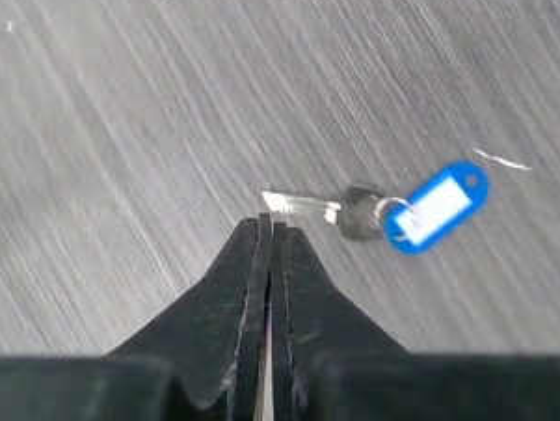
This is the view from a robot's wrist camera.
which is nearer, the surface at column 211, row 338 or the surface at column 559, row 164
The surface at column 211, row 338
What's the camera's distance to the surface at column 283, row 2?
305 mm
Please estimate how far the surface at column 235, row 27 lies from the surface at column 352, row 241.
104 mm
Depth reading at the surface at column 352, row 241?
311 mm
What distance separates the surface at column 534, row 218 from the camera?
305 mm
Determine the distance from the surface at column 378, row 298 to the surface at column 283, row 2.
132 mm
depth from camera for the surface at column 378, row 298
312 mm
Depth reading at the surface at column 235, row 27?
307 mm
